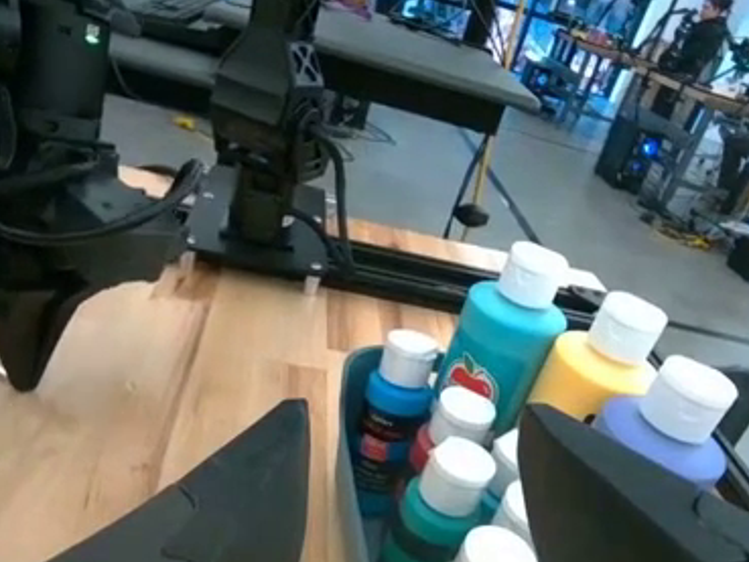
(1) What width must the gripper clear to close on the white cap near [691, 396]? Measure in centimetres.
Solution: approximately 2.6 centimetres
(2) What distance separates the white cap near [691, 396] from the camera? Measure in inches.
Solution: approximately 9.3 inches
